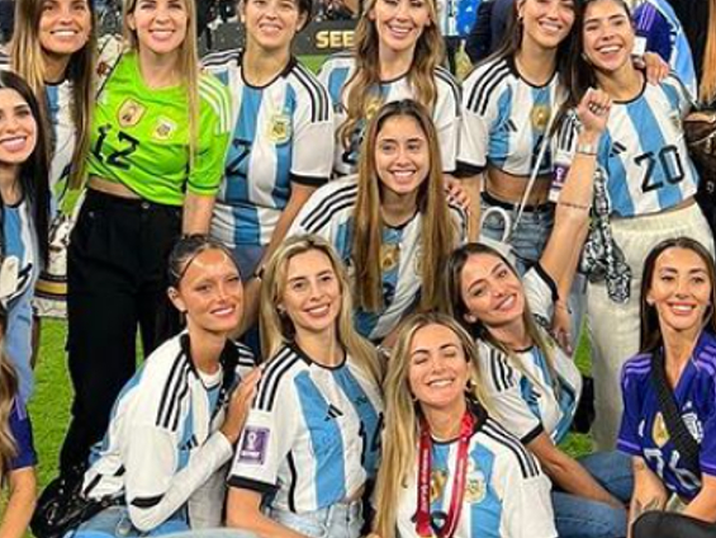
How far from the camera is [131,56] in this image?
4.49 meters

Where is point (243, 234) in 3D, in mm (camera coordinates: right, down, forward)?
(-377, -116, 4610)

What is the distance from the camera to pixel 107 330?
14.9 feet

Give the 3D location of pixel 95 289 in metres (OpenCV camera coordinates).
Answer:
(-0.84, 0.07, 4.50)

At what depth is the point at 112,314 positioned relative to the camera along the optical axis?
4530 mm

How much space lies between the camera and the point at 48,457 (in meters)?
5.54

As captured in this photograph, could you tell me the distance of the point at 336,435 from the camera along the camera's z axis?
3720 mm

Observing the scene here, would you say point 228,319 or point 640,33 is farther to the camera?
point 640,33

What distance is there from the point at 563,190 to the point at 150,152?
131 cm

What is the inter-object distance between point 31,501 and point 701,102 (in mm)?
2379

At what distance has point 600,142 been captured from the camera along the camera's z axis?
14.0 ft

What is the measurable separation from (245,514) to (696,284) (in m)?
1.35

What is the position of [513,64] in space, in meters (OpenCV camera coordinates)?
(0.52, -0.68, 4.53)

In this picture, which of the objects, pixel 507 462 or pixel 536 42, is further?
pixel 536 42

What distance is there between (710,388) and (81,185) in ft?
6.93

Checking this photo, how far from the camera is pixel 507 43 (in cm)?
460

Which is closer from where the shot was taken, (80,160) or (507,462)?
(507,462)

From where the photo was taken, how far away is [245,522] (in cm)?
364

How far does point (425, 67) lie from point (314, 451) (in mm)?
1489

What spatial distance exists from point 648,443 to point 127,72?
2.03 metres

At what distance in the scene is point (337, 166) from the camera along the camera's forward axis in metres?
4.59
